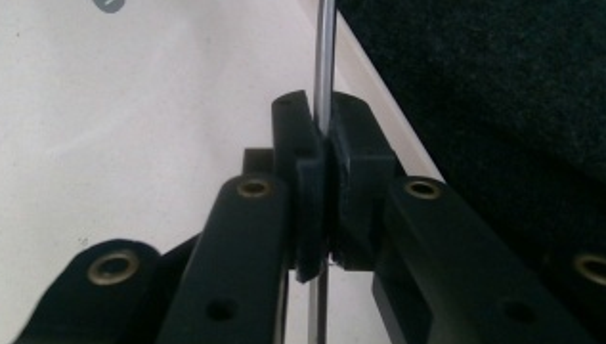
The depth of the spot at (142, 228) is 0.16 metres.
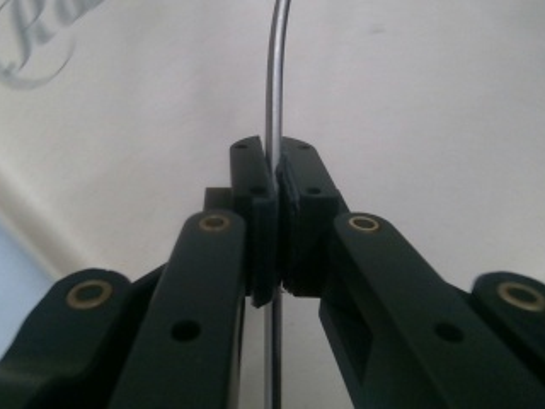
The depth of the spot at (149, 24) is 0.13 metres.
